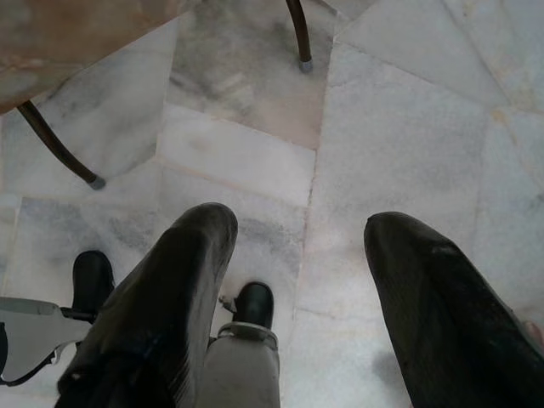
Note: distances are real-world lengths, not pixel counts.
Euclidean point (207, 138)–point (105, 223) = 26cm
Euclidean point (87, 274)–point (263, 106) = 45cm
Euclidean point (176, 55)–point (68, 207) = 37cm
viewer distance to point (176, 55) = 68cm
point (59, 101) camera range = 67cm
